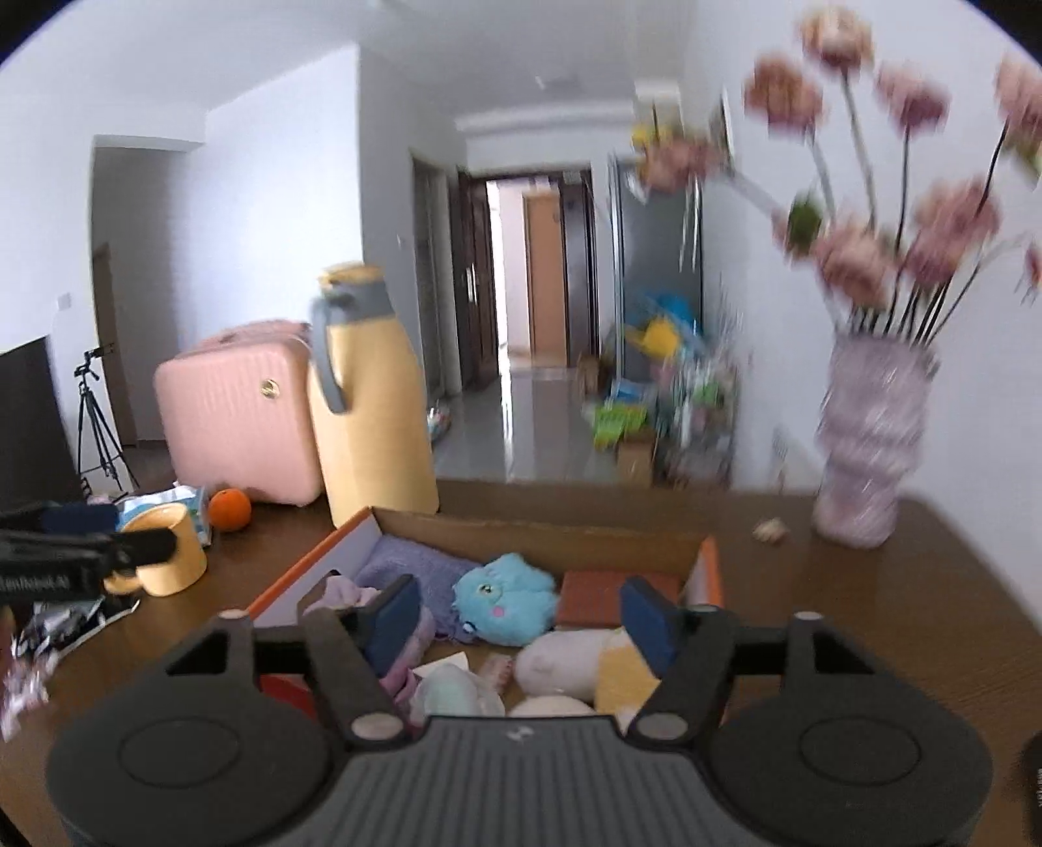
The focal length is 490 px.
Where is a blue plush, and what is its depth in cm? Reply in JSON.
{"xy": [505, 600], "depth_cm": 38.1}
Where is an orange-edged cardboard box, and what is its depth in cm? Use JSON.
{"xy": [312, 558], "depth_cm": 39.0}
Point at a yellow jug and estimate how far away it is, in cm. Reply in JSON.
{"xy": [374, 398], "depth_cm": 50.3}
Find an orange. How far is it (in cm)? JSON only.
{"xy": [229, 510], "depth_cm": 56.6}
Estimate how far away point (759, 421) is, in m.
1.60
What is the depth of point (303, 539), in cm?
56.1
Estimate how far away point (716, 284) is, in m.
2.30
